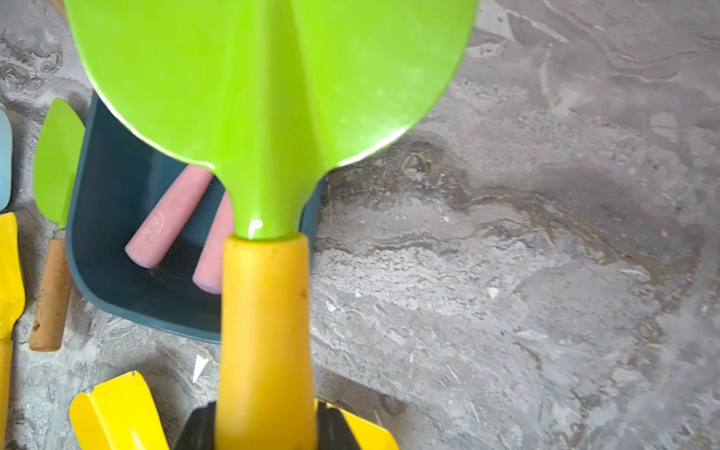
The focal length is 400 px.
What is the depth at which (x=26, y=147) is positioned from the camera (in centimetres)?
31.3

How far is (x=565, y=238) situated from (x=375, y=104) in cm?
20.8

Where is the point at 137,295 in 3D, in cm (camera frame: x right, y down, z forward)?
(-14.6, 4.3, 23.7)

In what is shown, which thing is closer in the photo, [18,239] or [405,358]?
[405,358]

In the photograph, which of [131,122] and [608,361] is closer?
[131,122]

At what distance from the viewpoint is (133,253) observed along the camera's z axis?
0.802 ft

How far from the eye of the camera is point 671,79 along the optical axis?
0.852 ft

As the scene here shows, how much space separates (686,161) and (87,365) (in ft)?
1.349

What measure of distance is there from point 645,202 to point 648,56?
0.255ft

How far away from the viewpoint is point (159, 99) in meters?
0.071

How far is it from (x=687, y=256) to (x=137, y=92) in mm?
277

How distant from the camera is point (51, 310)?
260mm

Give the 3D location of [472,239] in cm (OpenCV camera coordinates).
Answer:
(6.3, 0.7, 26.2)

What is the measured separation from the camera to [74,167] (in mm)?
296

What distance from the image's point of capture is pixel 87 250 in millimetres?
230

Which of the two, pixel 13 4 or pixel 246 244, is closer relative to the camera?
pixel 246 244

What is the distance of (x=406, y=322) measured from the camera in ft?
0.856

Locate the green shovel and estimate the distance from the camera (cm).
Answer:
[264, 7], 6.9 cm
